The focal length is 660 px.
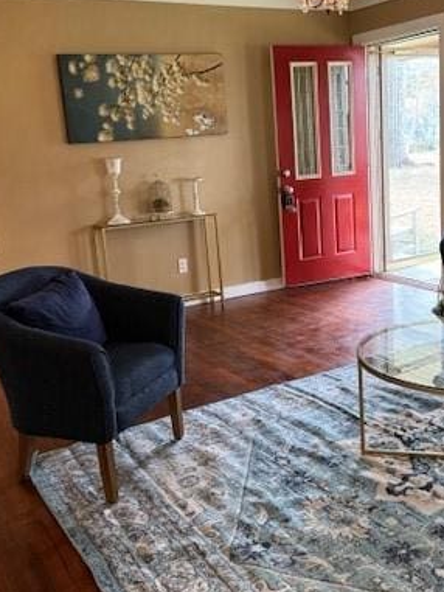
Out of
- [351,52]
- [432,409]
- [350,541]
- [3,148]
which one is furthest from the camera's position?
[351,52]

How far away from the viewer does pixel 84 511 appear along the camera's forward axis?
2491 millimetres

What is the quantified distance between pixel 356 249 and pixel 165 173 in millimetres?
1844

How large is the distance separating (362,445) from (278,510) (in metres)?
0.51

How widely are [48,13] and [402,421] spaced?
3563 mm

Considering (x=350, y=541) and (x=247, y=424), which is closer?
(x=350, y=541)

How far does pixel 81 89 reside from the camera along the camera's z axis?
184 inches

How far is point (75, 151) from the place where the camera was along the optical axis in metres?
4.77

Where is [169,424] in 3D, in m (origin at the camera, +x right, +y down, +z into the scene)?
(-0.23, 0.59, 3.15)

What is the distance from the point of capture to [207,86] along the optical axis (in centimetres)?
511

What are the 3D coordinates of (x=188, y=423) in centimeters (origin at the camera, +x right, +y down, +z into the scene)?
(-15, 58, 313)

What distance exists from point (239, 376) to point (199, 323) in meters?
1.17

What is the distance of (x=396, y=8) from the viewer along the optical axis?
511cm

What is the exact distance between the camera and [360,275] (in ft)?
19.3

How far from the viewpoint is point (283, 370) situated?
3722mm

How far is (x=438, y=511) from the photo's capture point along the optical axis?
223cm

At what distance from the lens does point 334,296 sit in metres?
5.31

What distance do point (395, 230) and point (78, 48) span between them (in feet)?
11.7

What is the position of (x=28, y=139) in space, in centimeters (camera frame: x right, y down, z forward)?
(-131, -107, 461)

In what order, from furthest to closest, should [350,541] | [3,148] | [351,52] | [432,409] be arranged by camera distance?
[351,52], [3,148], [432,409], [350,541]

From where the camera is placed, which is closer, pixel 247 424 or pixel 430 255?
pixel 247 424

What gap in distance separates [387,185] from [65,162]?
2.84 m

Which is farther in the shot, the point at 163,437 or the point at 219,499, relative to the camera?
the point at 163,437
